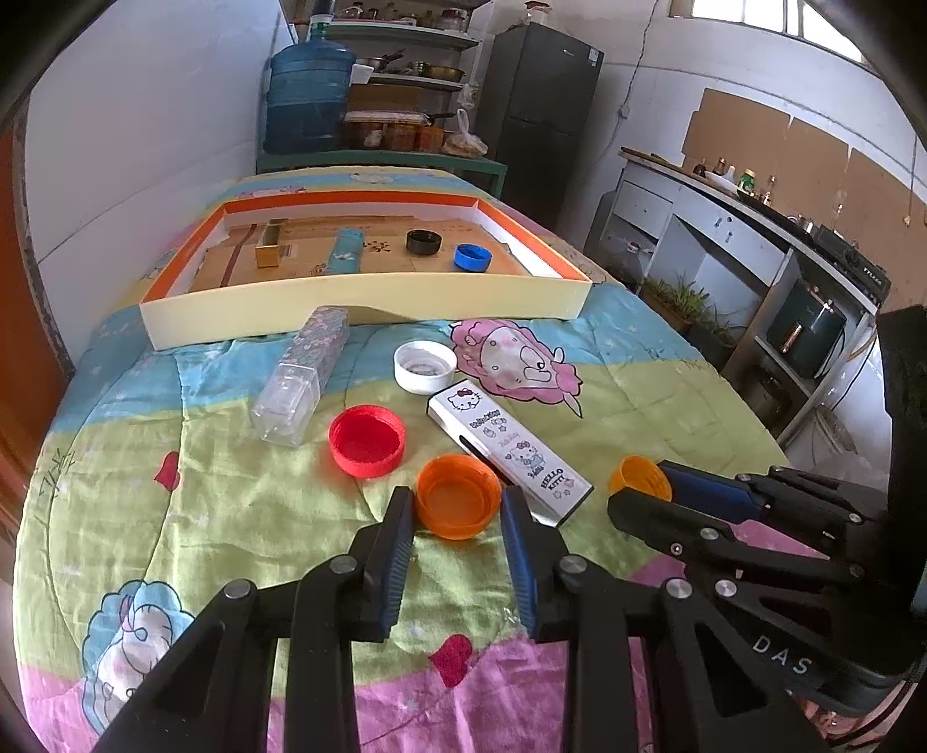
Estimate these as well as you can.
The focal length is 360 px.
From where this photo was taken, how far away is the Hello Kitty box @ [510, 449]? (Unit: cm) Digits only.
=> 14.3
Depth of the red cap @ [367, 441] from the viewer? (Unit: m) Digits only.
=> 0.142
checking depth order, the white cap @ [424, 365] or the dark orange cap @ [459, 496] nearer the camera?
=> dark orange cap
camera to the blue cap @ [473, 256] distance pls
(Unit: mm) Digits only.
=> 293
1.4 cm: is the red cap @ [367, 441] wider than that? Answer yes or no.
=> Yes.
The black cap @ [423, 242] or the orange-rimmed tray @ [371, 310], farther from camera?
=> black cap
